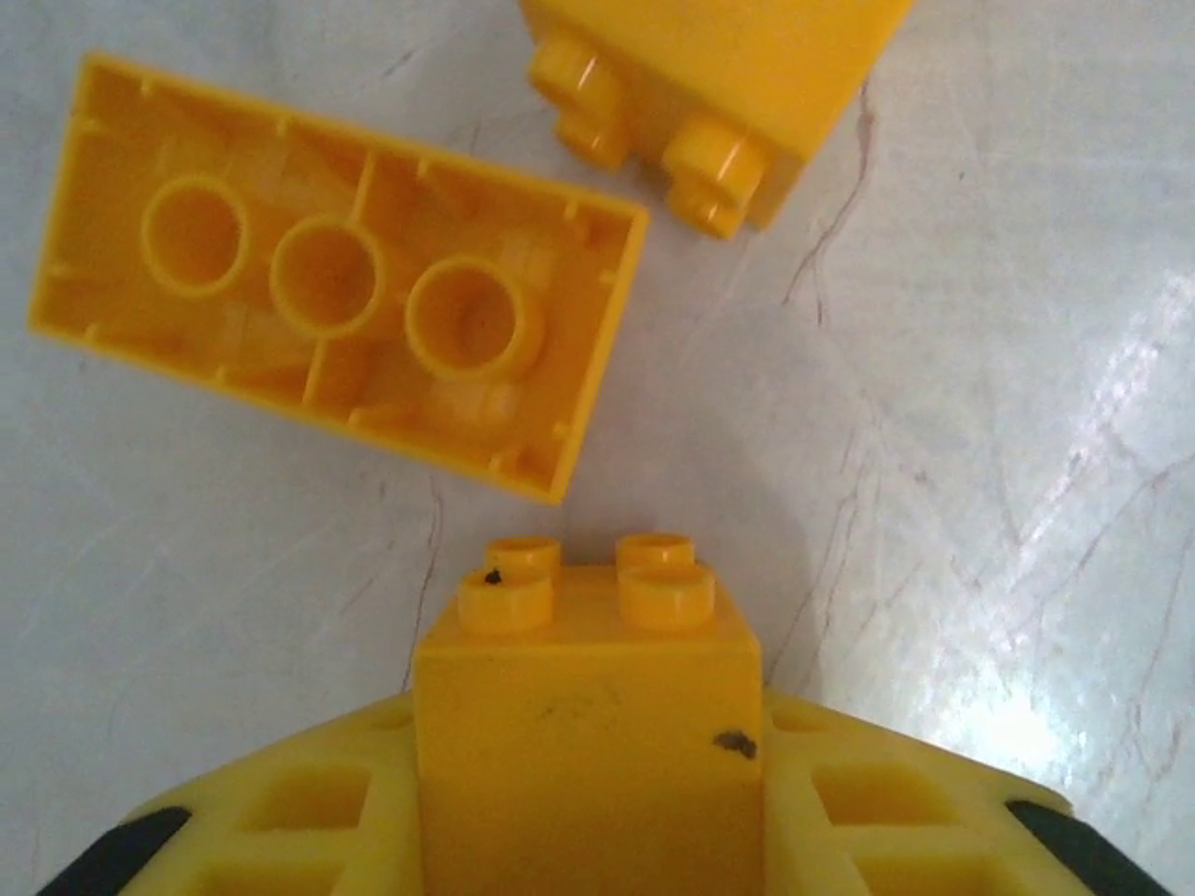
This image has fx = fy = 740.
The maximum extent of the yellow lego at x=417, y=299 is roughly 6 centimetres.
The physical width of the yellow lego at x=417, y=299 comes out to 3 centimetres.
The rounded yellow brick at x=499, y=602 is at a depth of 7 centimetres.
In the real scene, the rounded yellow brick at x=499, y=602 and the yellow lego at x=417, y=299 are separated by 3 centimetres, point to point.
